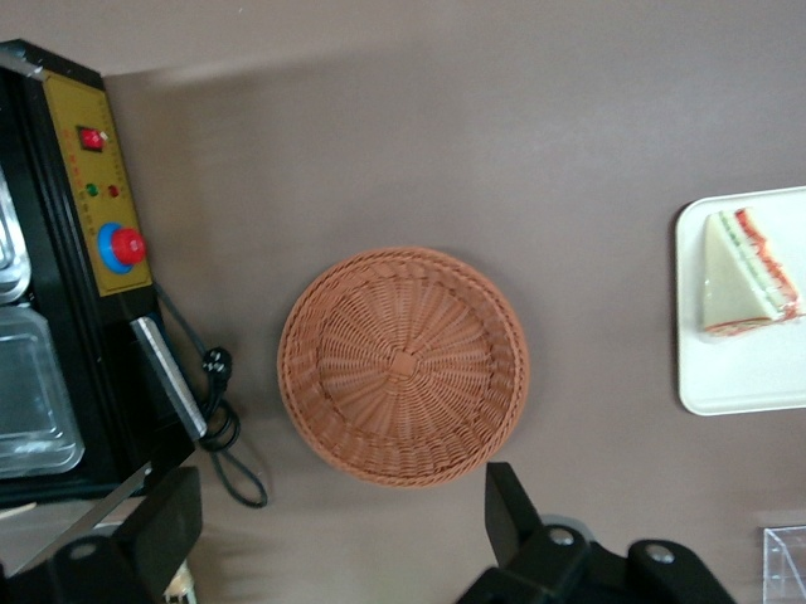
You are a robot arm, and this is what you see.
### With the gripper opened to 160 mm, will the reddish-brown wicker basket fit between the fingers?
no

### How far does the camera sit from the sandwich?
532 mm

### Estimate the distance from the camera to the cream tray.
596 mm

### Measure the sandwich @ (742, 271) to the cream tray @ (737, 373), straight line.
142 mm

